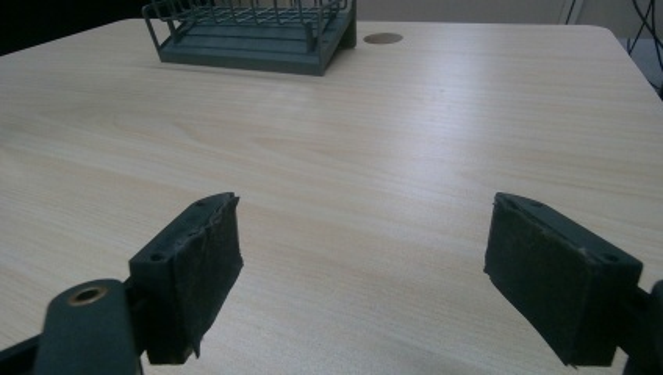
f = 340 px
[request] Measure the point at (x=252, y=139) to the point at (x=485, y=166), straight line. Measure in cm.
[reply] 17.4 centimetres
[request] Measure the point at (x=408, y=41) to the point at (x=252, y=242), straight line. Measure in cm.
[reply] 35.8 centimetres
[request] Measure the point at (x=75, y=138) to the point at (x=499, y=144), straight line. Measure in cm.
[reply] 34.8 centimetres
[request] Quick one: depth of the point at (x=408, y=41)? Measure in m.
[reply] 0.432 metres
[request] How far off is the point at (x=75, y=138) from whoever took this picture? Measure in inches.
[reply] 11.5 inches
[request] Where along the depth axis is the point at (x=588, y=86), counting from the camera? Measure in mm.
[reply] 309 millimetres
